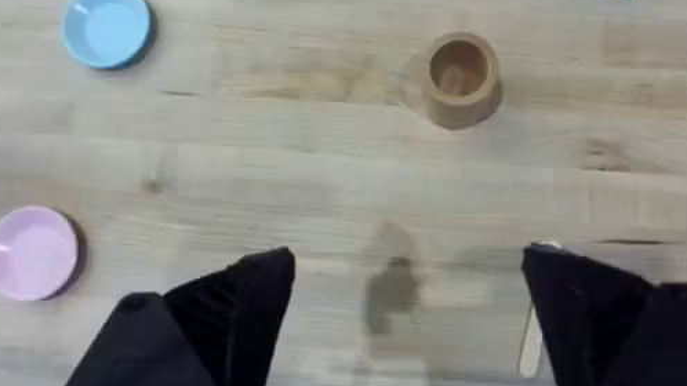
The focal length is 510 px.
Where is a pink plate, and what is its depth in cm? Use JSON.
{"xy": [31, 251], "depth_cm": 42.5}
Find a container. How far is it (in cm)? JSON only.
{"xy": [457, 77], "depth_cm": 42.1}
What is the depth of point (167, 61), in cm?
44.7
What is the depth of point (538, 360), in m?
0.401
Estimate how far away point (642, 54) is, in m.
0.430
